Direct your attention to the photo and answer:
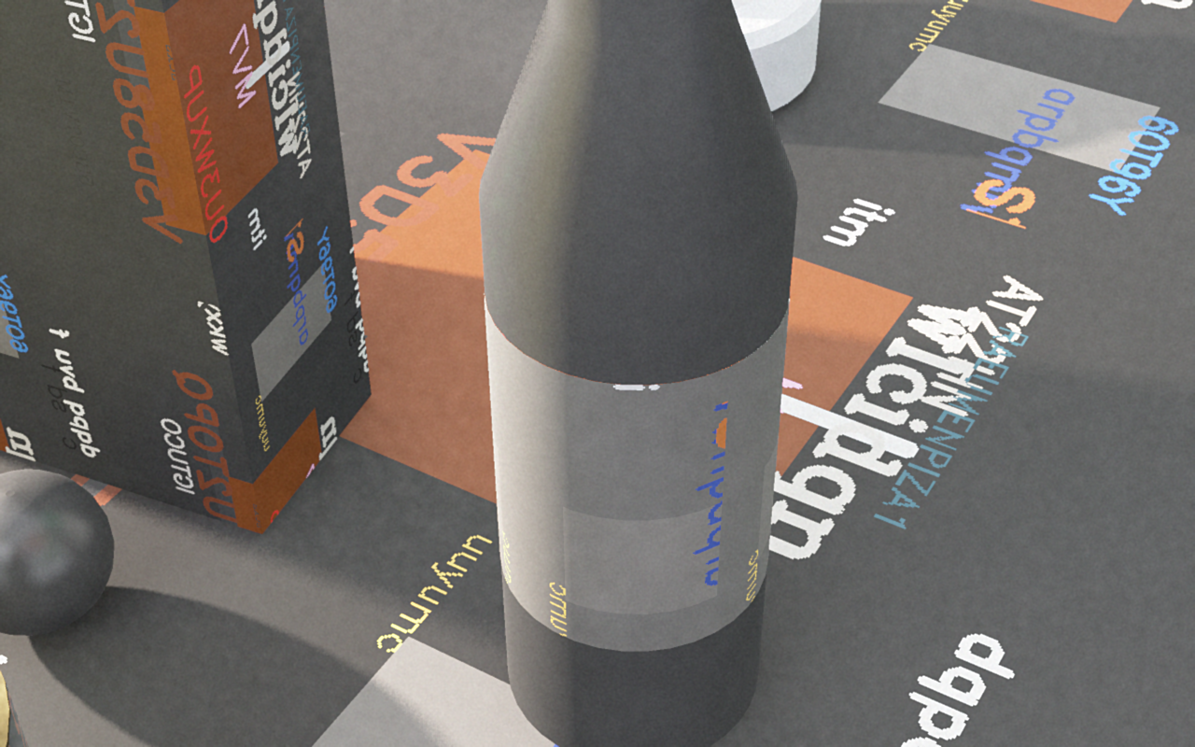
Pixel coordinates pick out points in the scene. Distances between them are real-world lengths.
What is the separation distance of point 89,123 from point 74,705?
0.447ft

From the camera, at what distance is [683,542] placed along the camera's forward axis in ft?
1.16

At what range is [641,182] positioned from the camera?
30.2cm

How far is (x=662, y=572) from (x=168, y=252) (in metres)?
0.14

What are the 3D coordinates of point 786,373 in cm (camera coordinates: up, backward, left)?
(0.0, -50.1, -5.4)

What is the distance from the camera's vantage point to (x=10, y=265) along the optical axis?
426 mm

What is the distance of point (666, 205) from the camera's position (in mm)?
303

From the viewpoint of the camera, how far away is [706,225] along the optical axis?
30.7 cm

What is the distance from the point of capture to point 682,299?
0.31m

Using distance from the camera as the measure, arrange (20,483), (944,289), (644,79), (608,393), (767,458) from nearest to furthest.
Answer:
(644,79) → (608,393) → (767,458) → (20,483) → (944,289)

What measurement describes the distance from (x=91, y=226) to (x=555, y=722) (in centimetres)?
15.6

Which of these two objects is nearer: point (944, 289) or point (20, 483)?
point (20, 483)

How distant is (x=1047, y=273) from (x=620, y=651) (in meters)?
0.23

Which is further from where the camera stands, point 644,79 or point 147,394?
point 147,394

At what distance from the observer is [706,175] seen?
30.4cm

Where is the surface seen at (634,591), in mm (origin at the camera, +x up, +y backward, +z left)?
(-45, -360, -8)

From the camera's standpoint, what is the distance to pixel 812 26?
597mm
